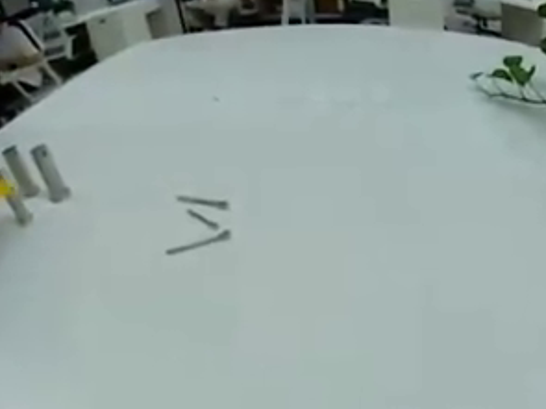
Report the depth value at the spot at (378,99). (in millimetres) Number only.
525
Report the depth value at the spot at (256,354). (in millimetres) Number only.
220
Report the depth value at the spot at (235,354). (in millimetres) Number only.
221
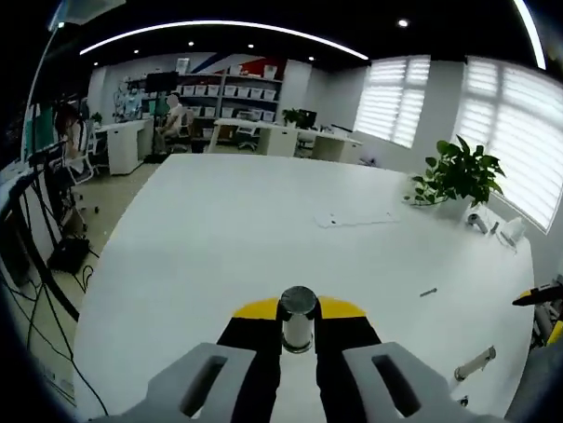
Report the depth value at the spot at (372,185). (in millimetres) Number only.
781
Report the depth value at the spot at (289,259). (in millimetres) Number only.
319
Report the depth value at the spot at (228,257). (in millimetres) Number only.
302
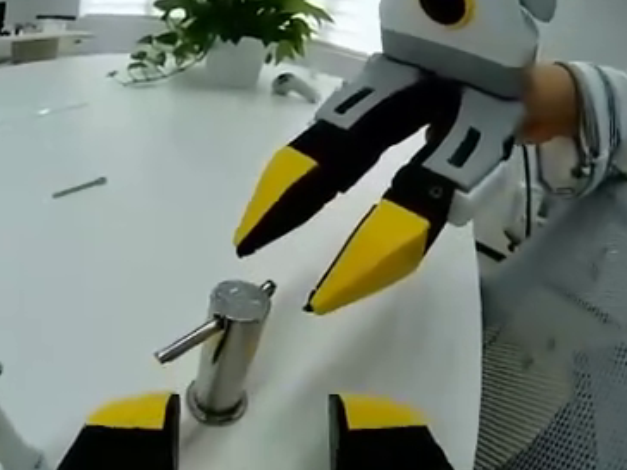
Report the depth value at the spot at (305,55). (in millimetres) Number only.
2315
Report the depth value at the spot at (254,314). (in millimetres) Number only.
111
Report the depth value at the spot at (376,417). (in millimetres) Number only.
94
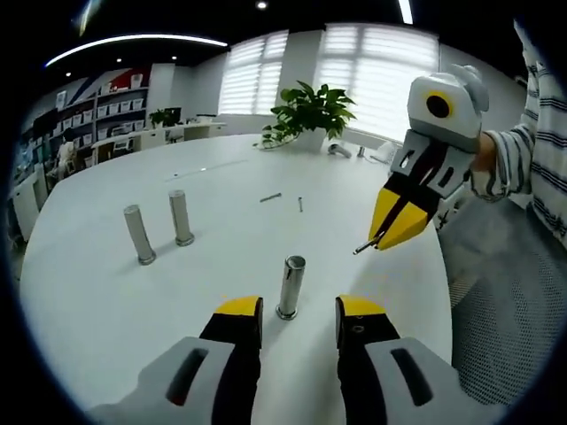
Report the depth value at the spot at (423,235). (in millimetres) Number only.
312
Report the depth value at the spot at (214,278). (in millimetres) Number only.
168
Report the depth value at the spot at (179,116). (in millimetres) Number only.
2688
